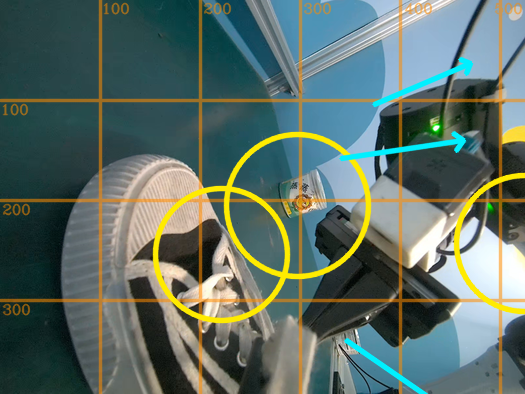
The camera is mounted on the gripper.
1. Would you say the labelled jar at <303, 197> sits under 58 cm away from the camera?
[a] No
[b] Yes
b
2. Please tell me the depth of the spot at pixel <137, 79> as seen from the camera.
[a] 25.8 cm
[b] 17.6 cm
b
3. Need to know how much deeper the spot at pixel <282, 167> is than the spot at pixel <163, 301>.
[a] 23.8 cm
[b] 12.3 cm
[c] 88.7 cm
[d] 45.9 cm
d
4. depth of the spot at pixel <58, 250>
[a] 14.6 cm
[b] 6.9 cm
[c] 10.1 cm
c
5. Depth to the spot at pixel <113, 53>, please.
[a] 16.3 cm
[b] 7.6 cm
a
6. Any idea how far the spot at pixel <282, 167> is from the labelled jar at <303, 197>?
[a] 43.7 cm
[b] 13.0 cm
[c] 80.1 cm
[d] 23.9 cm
b
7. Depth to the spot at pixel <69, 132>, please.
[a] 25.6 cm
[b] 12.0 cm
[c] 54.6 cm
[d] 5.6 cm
b
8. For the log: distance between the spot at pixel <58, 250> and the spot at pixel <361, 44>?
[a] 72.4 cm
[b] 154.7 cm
a
